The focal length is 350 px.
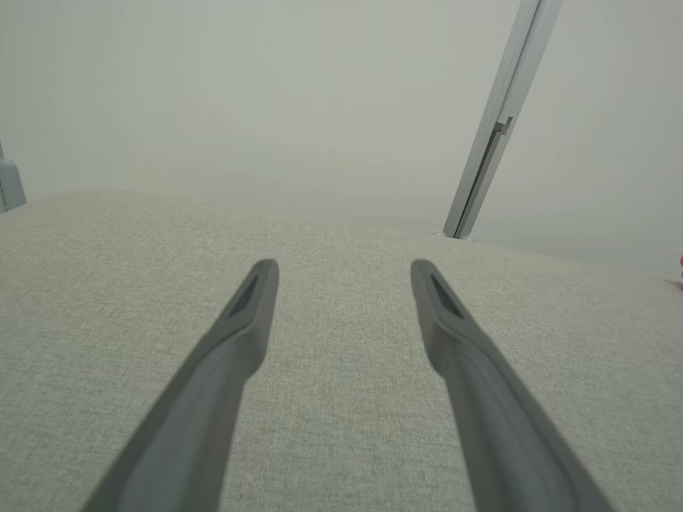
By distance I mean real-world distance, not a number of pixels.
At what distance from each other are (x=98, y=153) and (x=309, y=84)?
474mm

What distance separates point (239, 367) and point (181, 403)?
0.016 meters

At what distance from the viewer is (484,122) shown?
2.139 feet

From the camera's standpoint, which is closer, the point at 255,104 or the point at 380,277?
the point at 380,277

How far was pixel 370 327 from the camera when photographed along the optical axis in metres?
0.274

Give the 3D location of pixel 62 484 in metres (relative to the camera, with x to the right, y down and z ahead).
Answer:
(-0.132, 0.108, 0.165)

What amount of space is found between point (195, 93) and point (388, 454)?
2.285 feet

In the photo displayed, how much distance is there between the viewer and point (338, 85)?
2.082ft

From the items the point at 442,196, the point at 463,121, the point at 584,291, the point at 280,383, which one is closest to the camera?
the point at 280,383

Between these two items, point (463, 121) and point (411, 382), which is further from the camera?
point (463, 121)

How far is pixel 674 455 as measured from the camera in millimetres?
215

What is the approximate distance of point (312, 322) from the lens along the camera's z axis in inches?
10.73

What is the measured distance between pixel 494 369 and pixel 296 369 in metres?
0.186

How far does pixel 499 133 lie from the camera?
666 mm

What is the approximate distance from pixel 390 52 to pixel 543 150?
357mm

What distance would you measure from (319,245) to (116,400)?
0.227 metres

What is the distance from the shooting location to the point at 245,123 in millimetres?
683

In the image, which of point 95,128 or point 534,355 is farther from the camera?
point 95,128

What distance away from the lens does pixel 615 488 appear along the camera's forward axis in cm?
19.5

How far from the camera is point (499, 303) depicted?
0.328 metres

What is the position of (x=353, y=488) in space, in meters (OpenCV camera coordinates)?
(0.006, 0.120, 0.180)

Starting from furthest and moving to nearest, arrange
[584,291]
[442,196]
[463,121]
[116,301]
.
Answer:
[442,196]
[463,121]
[584,291]
[116,301]

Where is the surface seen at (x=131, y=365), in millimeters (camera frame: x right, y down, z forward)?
(-131, 68, 222)
